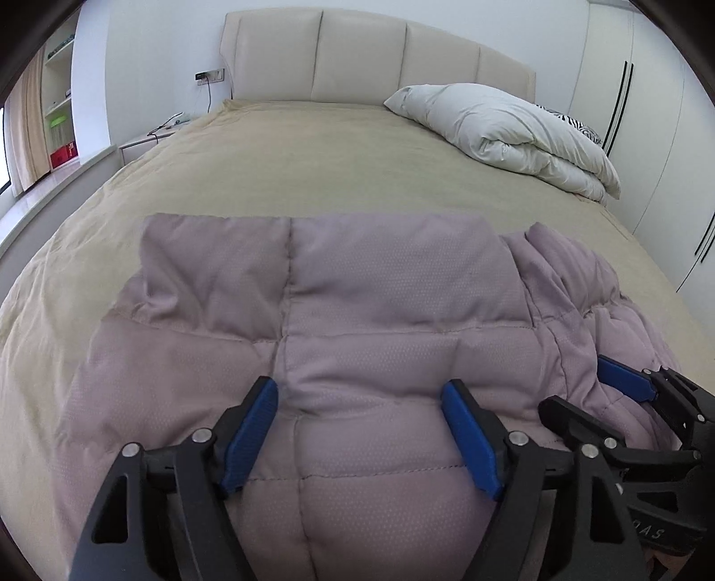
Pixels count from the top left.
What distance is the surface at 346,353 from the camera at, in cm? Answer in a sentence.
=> The surface at 346,353 is at a depth of 12.3 cm.
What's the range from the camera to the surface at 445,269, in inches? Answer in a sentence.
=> The surface at 445,269 is at a depth of 5.6 in.
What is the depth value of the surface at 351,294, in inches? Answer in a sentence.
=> The depth of the surface at 351,294 is 5.5 in.
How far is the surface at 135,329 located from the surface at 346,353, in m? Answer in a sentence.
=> The real-world distance between the surface at 135,329 and the surface at 346,353 is approximately 0.115 m.
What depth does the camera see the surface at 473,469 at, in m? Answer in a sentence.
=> The surface at 473,469 is at a depth of 0.072 m.
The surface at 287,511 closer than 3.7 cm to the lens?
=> no
